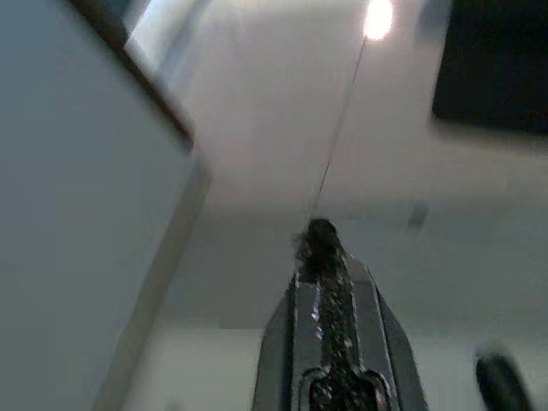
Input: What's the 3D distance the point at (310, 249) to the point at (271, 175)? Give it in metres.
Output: 0.760
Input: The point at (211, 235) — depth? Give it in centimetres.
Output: 82.9
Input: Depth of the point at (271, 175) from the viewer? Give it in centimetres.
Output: 85.0
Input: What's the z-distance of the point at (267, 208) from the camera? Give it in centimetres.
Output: 82.1
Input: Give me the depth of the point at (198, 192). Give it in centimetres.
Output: 85.3
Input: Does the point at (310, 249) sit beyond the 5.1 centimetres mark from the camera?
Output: Yes
